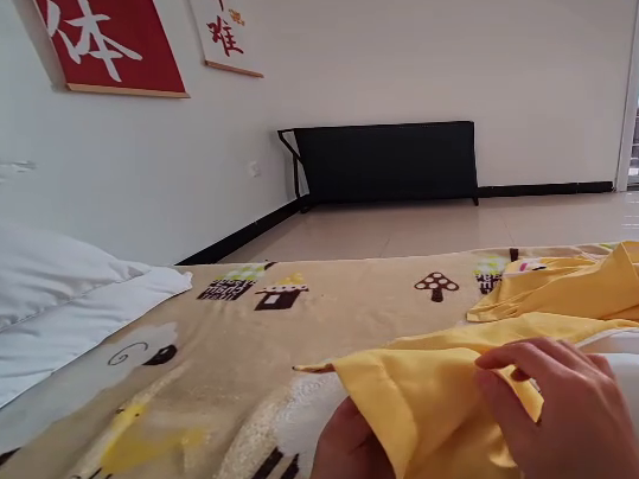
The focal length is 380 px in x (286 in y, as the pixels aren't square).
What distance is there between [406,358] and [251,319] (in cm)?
53.5

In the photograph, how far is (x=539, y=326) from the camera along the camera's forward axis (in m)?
0.387

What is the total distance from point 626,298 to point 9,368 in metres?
0.873

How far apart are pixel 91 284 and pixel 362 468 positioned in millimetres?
602

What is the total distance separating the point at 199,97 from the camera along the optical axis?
5.972 ft

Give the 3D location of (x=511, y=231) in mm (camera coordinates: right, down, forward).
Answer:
(957, -46, 1779)

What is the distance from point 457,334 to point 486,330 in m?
0.035

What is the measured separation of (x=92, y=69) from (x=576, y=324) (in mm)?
1632

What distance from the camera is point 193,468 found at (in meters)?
0.465

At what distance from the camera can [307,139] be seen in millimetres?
2450

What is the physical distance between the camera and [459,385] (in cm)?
24.0

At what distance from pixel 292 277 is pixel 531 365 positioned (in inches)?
29.32

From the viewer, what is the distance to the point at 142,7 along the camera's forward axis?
5.036 ft

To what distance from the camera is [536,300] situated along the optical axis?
551mm

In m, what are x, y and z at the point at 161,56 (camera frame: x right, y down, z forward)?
(-0.546, -0.899, 1.643)

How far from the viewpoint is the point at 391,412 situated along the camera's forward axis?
0.234 m

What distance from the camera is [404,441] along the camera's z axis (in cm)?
22.5

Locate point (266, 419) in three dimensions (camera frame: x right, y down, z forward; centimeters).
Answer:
(-5.1, 27.1, 50.5)
